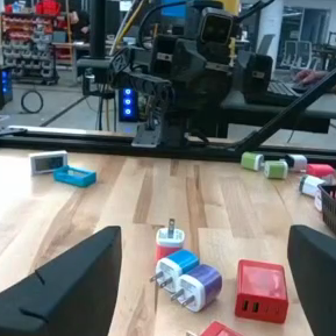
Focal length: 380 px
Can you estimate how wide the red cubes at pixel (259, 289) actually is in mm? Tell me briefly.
45 millimeters, roughly.
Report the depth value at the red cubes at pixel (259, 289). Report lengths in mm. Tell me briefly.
Close to 335 millimeters.
